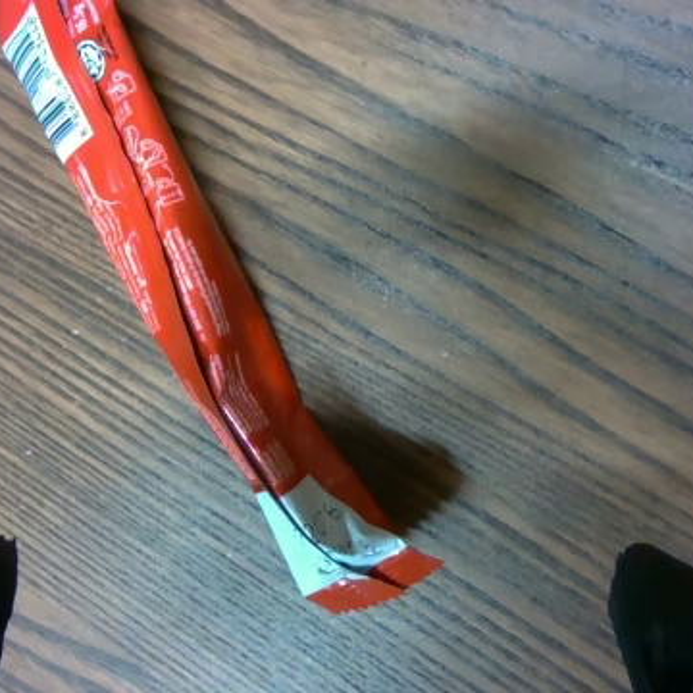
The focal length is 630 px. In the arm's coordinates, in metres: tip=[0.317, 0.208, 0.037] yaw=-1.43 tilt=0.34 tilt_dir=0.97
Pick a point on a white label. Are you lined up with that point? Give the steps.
White label: pixel (332, 545)
Where the gripper would land: (355, 489)
Error right in the picture: about -0.003 m
Error up in the picture: about -0.008 m
Picture right, in the arm's axes = (cos(yaw), sin(yaw)) = (cos(-1.43), sin(-1.43)) = (0.140, -0.990)
Picture up, in the arm's axes = (-sin(yaw), cos(yaw)) = (0.990, 0.140)
Move = error right * picture right + error up * picture up = -0.003 * (0.140, -0.990) + (-0.008) * (0.990, 0.140) = (-0.008, 0.002) m
New position = tip + move = (0.317, 0.208) + (-0.008, 0.002) = (0.309, 0.210) m
Distance to move = sqrt((-0.008)^2 + 0.002^2) = 0.008 m
Lined up (within 0.02 m)? 0.008 < 0.02, so yes
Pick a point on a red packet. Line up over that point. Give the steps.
Red packet: pixel (66, 47)
Where the gripper would land: (355, 489)
Error right in the picture: about -0.063 m
Error up in the picture: about 0.088 m
Picture right, in the arm's axes = (cos(yaw), sin(yaw)) = (cos(-1.43), sin(-1.43)) = (0.140, -0.990)
Picture up, in the arm's axes = (-sin(yaw), cos(yaw)) = (0.990, 0.140)
Move = error right * picture right + error up * picture up = -0.063 * (0.140, -0.990) + 0.088 * (0.990, 0.140) = (0.078, 0.075) m
New position = tip + move = (0.317, 0.208) + (0.078, 0.075) = (0.395, 0.283) m
Distance to move = sqrt(0.078^2 + 0.075^2) = 0.108 m
Lined up before the move (within 0.02 m)? 0.108 >= 0.02, so no
